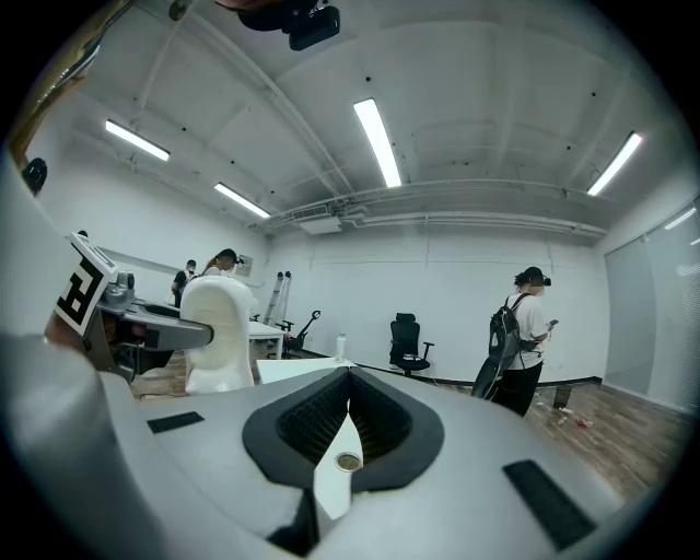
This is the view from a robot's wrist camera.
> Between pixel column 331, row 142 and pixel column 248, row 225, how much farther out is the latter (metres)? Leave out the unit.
1.63
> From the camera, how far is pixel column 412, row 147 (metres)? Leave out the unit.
2.16
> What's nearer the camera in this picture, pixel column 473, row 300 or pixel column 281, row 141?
pixel column 281, row 141
